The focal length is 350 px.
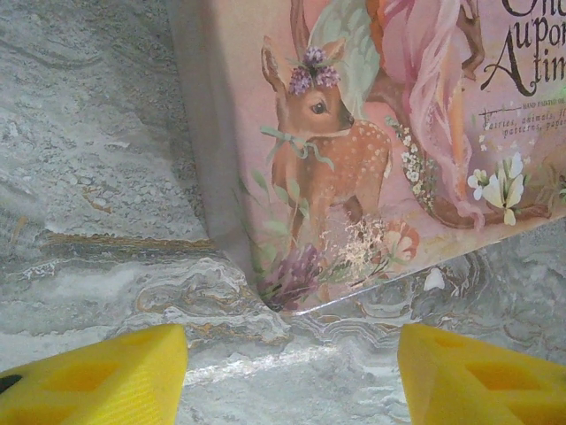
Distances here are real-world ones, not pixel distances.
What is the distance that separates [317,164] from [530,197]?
0.117 meters

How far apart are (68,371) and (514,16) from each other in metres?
0.196

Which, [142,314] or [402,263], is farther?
[142,314]

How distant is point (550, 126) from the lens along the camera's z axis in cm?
16.4

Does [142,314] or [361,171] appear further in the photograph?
[142,314]

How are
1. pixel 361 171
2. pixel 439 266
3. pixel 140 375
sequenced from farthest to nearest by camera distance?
pixel 439 266, pixel 361 171, pixel 140 375

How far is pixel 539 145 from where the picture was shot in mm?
163

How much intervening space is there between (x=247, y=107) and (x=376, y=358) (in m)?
0.216

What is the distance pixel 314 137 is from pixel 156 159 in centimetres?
9.7

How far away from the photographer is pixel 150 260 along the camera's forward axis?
178 millimetres

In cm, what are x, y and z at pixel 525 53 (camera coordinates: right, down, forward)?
(10.5, -7.0, 15.1)

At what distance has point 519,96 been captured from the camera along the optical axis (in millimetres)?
153

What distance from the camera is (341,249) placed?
0.122 meters

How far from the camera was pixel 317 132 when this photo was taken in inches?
4.39

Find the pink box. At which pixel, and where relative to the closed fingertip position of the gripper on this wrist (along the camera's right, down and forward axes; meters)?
[371,142], offset (0.028, -0.060, 0.029)

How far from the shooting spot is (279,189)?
10.8 centimetres

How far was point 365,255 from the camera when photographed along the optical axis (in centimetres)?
12.6

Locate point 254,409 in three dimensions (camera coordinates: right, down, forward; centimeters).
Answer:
(-2.1, 12.2, 21.4)
